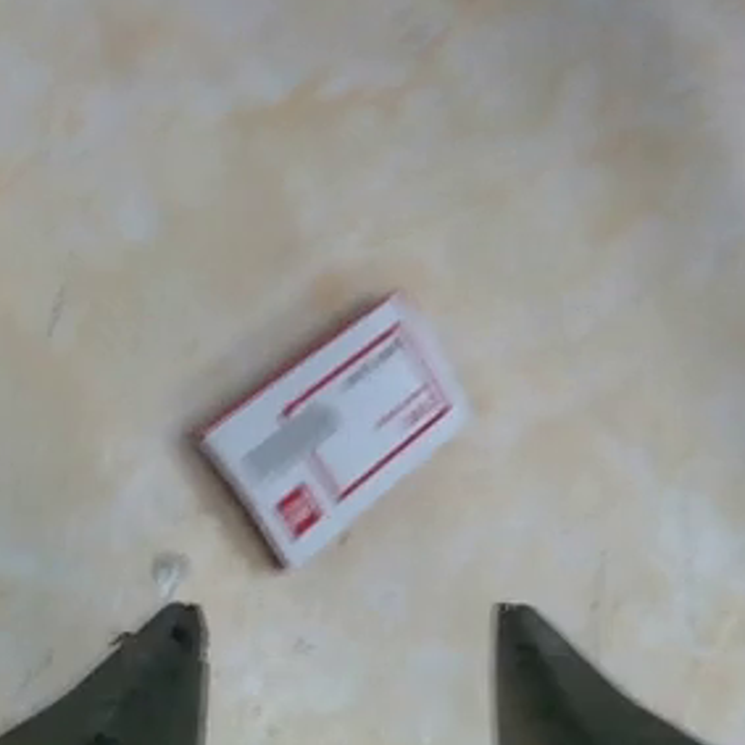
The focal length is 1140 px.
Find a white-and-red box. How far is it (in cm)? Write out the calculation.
Location: (354, 417)
Opposite edges: (293, 364), (386, 488)
Span in pixels = √((386 − 293)² + (488 − 364)²) = 155 px
Physical span ≈ 3.8 cm
Depth = focal length × physical span ÷ span in pixels = 1140 × 3.8 ÷ 155 = 27.9 cm
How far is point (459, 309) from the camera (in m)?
0.317
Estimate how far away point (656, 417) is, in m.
0.350
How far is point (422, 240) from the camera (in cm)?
31.3
